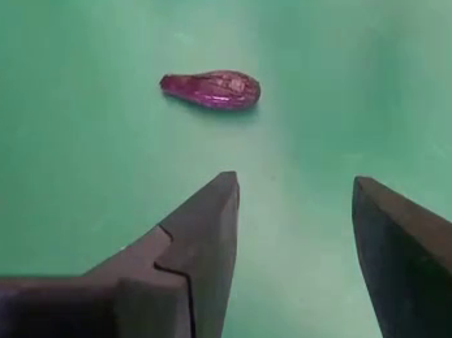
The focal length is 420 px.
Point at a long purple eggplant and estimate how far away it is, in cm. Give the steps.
Position in the image: (224, 90)
Opposite edges: (163, 90), (259, 90)
Size in pixels = 259 - 163 = 96 px
True size ≈ 5.9 cm
Depth = focal length · true size / size in pixels = 420 · 5.9 / 96 = 25.8 cm
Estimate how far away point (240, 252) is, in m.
0.220
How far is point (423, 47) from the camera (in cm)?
29.0
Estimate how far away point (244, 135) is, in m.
0.252
